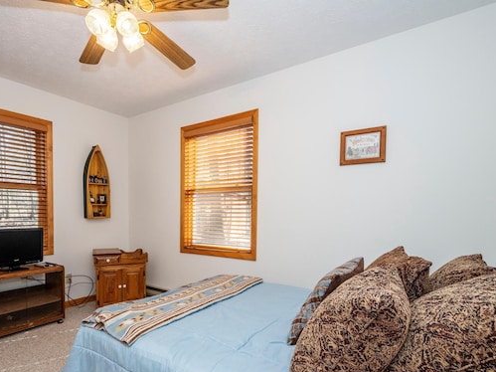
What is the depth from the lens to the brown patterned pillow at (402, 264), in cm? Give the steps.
Opposite edges: (379, 256), (427, 291)
Actual span across the view ≈ 30.7 cm
Span in pixels = √((427 - 379)² + (291 - 256)²) = 59 px
Focal length ≈ 280 px
Distance = focal length · actual span / span in pixels = 280 · 30.7 / 59 = 145.7 cm
